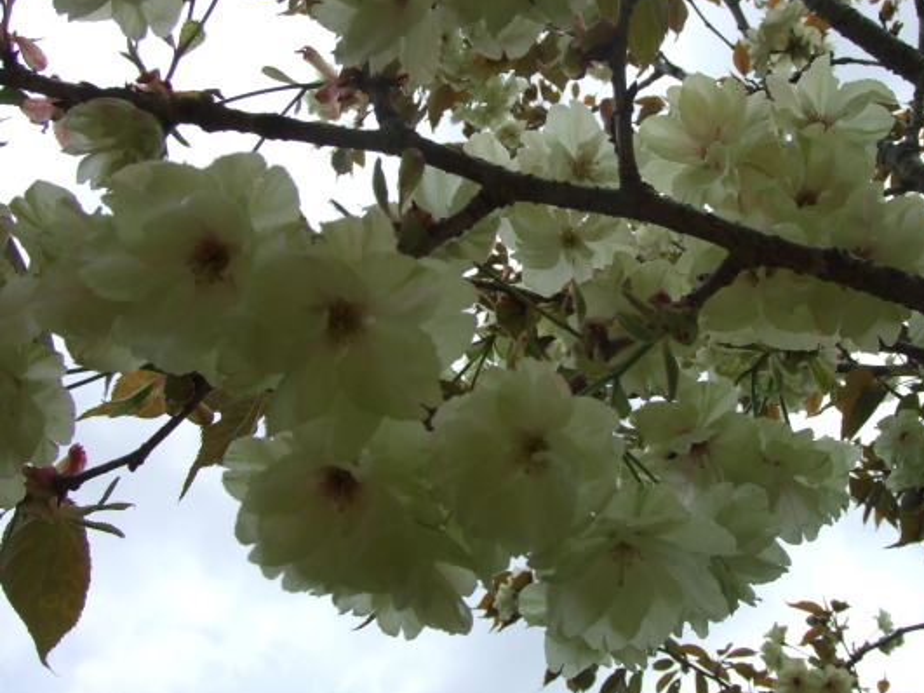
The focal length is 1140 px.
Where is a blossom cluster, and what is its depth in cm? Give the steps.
Pixel: (794, 199)
Edges: (703, 77), (888, 342)
Apparent size = sqrt((888 - 703)**2 + (342 - 77)**2) = 323 px
Real size ~ 9.7 cm
Depth = focal length * real size / apparent size = 1140 * 9.7 / 323 = 34.2 cm
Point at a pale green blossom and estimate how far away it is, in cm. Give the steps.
Pixel: (108, 138)
Edges: (60, 140), (162, 134)
Apparent size = sqrt((162 - 60)**2 + (140 - 134)**2) = 102 px
Real size ~ 2.9 cm
Depth = focal length * real size / apparent size = 1140 * 2.9 / 102 = 32.4 cm
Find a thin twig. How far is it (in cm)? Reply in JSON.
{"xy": [623, 91], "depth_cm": 31.4}
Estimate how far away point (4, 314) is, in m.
0.297
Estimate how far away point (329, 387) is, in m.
0.270
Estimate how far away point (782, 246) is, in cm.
31.3
